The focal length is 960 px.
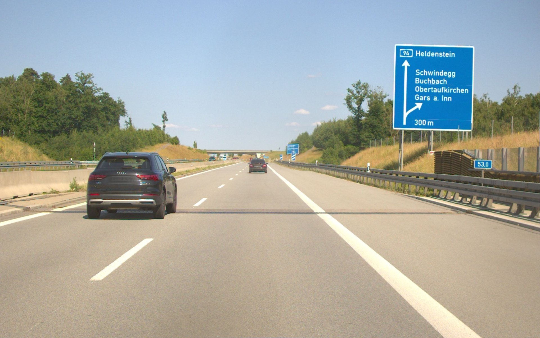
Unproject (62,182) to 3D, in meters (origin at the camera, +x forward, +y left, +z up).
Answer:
(35.44, 7.57, -0.61)

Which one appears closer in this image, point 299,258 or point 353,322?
point 353,322

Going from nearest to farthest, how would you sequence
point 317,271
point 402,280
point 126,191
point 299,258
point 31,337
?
point 31,337, point 402,280, point 317,271, point 299,258, point 126,191

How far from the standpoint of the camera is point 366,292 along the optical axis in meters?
10.9

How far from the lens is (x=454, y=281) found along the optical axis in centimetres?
1186

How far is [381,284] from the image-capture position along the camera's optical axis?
11559mm

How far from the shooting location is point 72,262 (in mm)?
13568

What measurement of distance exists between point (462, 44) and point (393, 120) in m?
6.75

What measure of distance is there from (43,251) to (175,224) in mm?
6124

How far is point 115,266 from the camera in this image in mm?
13002

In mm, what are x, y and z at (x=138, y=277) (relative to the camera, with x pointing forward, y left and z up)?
(11998, 1613, -1387)

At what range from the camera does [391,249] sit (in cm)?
1592

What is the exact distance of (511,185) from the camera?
25.9 m

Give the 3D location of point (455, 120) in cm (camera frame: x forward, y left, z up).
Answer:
(6407, -1247, 299)

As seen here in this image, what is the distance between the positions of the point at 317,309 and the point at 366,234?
30.0ft

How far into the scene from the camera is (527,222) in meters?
21.4

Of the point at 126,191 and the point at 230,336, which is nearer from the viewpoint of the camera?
the point at 230,336

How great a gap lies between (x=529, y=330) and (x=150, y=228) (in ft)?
40.0

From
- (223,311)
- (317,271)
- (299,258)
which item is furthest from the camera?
(299,258)

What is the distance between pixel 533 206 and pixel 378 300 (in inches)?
577

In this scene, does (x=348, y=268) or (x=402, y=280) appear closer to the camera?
(x=402, y=280)

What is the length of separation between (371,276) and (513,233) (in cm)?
785

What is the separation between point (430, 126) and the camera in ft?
210
